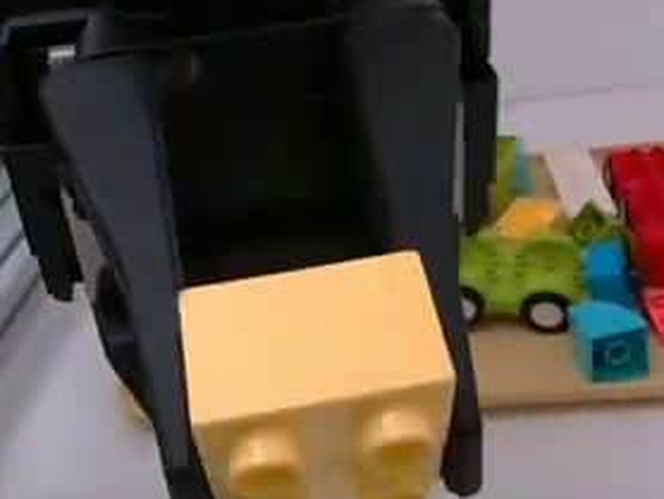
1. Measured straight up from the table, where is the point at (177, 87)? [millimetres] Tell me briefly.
Measured up from the table, the point at (177, 87) is at 284mm.
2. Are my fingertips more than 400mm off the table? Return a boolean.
false
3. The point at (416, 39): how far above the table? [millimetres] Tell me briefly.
The point at (416, 39) is 287mm above the table.
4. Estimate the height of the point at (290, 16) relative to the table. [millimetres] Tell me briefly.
Relative to the table, the height of the point at (290, 16) is 292mm.
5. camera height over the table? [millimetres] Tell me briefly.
The camera is 343mm above the table.
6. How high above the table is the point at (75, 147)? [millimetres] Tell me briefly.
The point at (75, 147) is 286mm above the table.
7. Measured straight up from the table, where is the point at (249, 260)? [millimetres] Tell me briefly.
The point at (249, 260) is 244mm above the table.
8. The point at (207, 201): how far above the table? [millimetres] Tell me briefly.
Relative to the table, the height of the point at (207, 201) is 257mm.
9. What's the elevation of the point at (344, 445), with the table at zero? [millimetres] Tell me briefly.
Relative to the table, the height of the point at (344, 445) is 263mm.
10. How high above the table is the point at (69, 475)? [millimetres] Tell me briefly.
Relative to the table, the height of the point at (69, 475) is 0mm.
